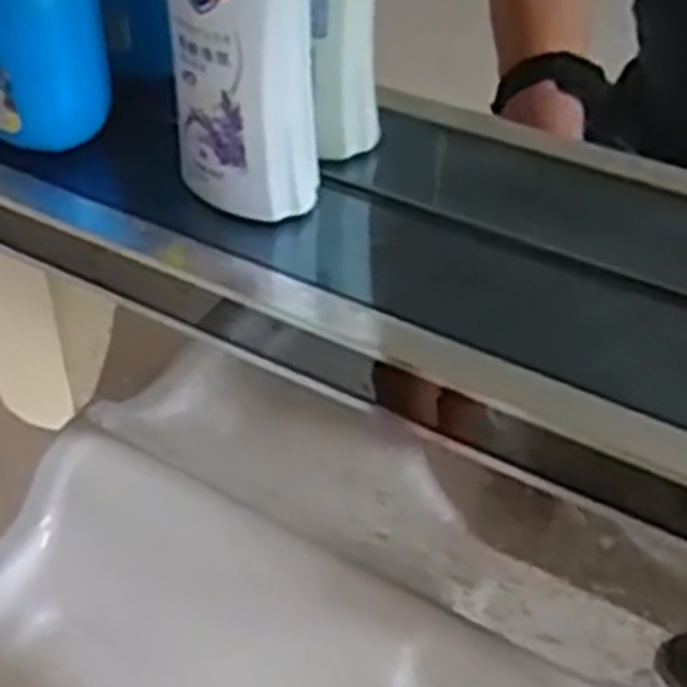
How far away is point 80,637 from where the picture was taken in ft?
2.25

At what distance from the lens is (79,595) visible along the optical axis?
2.275ft

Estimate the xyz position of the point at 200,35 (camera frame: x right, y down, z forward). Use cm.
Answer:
(-5.1, -10.9, 40.1)

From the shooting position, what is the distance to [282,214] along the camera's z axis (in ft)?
1.48

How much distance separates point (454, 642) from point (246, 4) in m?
0.38

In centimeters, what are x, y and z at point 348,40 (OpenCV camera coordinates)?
(0.2, -11.8, 44.8)

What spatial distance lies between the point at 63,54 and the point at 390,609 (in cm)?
34.3

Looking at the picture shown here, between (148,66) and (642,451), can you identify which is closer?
(642,451)

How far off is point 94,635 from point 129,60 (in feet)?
1.18

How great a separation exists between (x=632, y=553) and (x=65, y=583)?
37.9 cm

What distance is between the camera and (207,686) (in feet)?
2.20

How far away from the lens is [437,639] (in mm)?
628

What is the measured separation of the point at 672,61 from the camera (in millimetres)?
977

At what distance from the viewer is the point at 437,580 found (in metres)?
0.62

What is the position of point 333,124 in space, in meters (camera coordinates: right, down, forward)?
(-0.004, -0.089, 0.467)

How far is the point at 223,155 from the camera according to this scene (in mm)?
434

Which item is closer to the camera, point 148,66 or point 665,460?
point 665,460

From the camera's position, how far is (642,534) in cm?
80.5

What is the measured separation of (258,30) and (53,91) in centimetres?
11.5

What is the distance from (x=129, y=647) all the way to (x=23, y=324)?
203 mm
